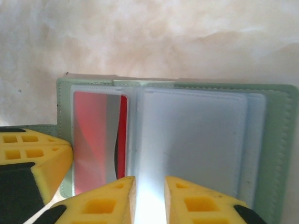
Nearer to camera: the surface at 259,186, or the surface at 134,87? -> the surface at 259,186
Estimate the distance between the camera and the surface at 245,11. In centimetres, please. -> 8.9 cm
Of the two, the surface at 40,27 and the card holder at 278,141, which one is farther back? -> the surface at 40,27
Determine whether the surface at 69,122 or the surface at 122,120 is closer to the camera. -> the surface at 122,120
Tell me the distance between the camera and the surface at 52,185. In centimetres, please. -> 12.5 cm
